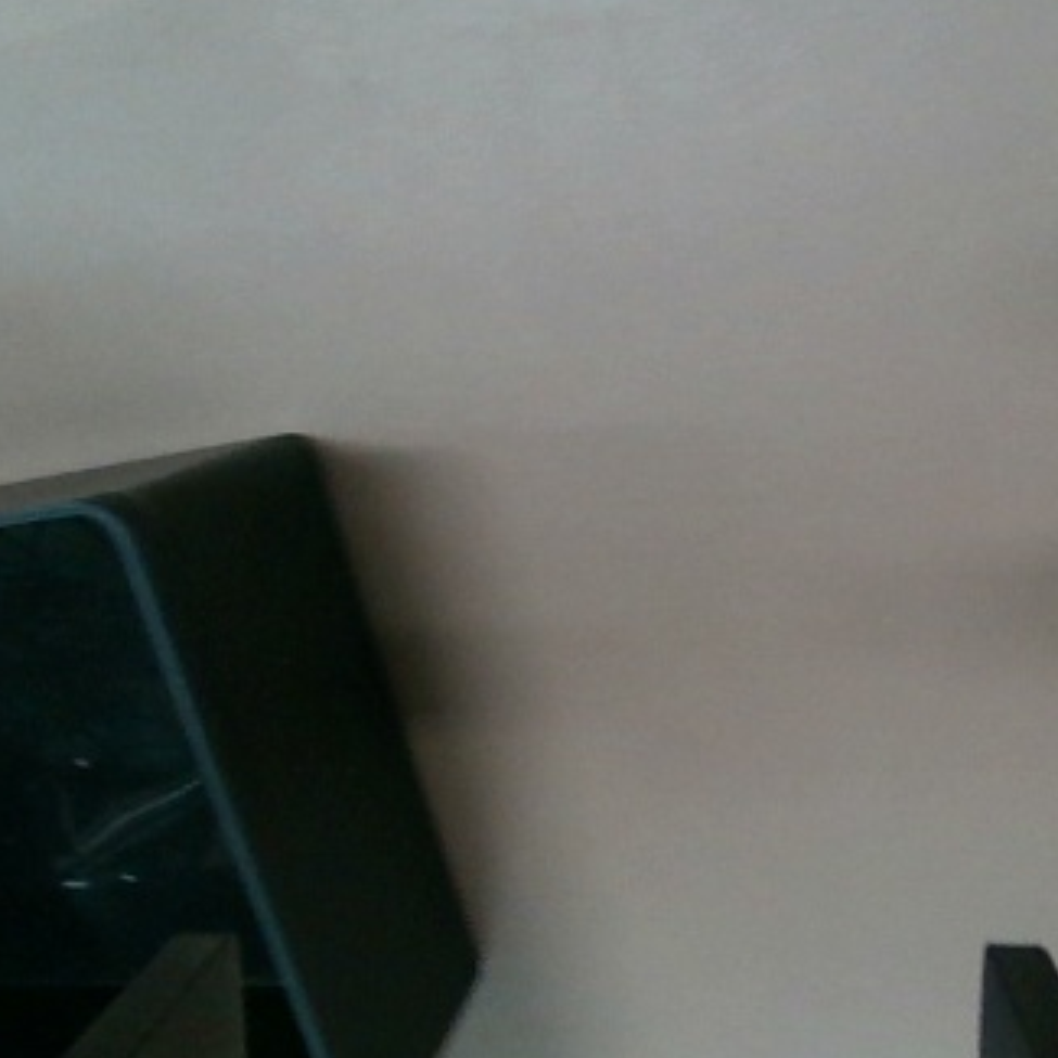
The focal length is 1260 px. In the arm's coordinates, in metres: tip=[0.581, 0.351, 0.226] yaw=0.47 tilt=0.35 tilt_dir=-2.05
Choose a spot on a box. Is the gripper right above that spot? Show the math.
Box: pixel (281, 711)
Spot straight below the gripper: (885, 481)
Offset right in the picture ≈ -0.166 m
Offset up in the picture ≈ -0.062 m
Picture right, in the arm's axes = (cos(yaw), sin(yaw)) = (cos(0.47), sin(0.47)) = (0.892, 0.453)
Picture up, in the arm's axes = (-sin(yaw), cos(yaw)) = (-0.453, 0.892)
Move = offset right * picture right + offset up * picture up = -0.166 * (0.892, 0.453) + (-0.062) * (-0.453, 0.892) = (-0.120, -0.131) m
New position = tip + move = (0.581, 0.351) + (-0.120, -0.131) = (0.461, 0.220) m
Length of the move = sqrt((-0.120)^2 + (-0.131)^2) = 0.178 m
Lined up (within 0.02 m)? 0.178 >= 0.02, so no
